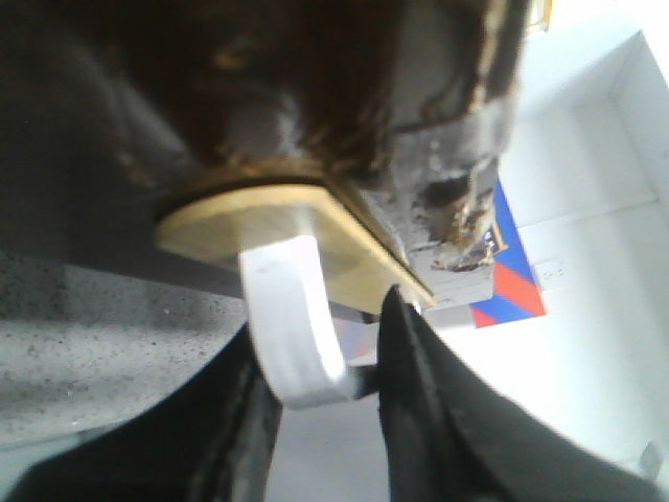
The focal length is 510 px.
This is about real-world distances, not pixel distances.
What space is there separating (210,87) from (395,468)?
86 mm

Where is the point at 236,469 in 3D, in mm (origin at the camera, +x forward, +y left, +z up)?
(74, 14, -35)

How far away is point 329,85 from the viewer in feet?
0.20

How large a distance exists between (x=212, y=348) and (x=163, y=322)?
2.16 inches

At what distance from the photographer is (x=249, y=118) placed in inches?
2.53

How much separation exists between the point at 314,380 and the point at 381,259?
0.05 m

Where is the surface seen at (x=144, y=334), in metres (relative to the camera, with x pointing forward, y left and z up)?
(0.298, 0.110, -0.062)

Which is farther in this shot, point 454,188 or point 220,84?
point 454,188

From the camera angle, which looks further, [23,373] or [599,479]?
[23,373]

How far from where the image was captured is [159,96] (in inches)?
2.31

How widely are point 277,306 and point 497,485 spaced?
42mm

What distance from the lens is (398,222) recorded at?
0.12 m

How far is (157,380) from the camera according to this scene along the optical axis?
0.30m

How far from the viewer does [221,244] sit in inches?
3.44

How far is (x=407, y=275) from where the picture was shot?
0.16 meters

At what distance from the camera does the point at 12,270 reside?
0.744ft

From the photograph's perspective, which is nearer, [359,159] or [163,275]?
[359,159]

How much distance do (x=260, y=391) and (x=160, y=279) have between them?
4.5cm

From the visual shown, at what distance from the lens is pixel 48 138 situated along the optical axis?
0.06m

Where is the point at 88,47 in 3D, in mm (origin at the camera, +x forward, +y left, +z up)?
(51, 25, 18)

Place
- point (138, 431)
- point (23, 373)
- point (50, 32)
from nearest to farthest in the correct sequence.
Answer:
1. point (50, 32)
2. point (138, 431)
3. point (23, 373)

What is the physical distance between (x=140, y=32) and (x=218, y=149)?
21mm

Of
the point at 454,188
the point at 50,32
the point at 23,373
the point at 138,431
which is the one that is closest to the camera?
the point at 50,32
